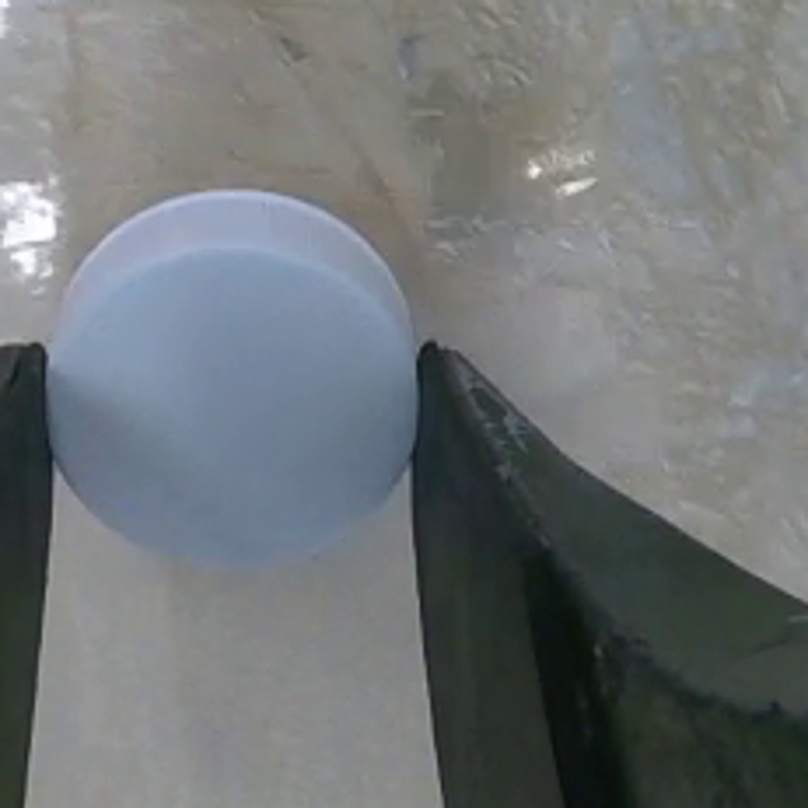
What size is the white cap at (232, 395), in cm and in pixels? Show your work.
Actual size ≈ 4.0 cm
Edge pixels: (232, 190), (232, 564)
Size in the image = 564 − 190 = 374 px
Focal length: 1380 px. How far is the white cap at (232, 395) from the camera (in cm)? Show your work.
Depth = focal length × actual size / size in the image = 1380 × 4.0 / 374 = 14.8 cm
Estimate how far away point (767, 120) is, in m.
0.16
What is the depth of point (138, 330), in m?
0.14
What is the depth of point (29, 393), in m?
0.13
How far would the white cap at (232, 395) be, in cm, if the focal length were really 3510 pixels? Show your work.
Depth = focal length × actual size / size in the image = 3510 × 4.0 / 374 = 37.5 cm
